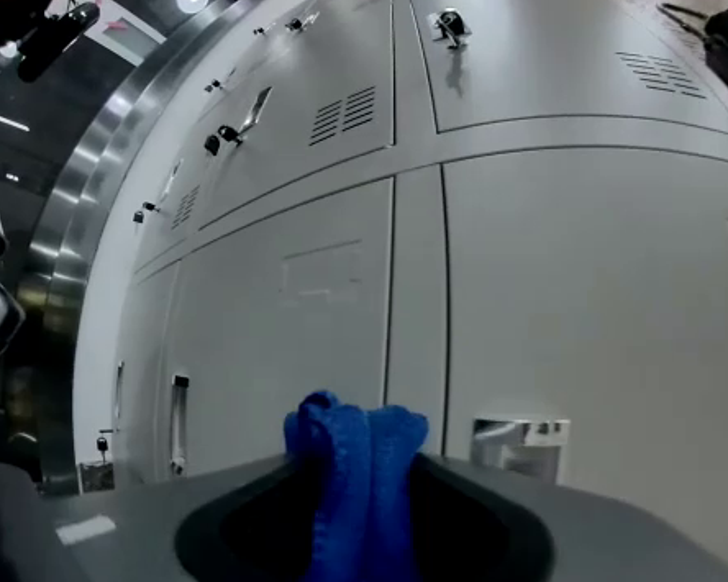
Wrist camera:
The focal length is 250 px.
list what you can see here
metal lockers, keys in locks, vent slots, a cloth, gripper jaws
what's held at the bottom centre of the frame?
a folded cloth
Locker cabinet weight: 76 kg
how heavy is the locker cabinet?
The locker cabinet weighs 76 kg.
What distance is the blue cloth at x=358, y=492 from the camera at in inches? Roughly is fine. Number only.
3
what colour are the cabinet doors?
The cabinet doors are grey.
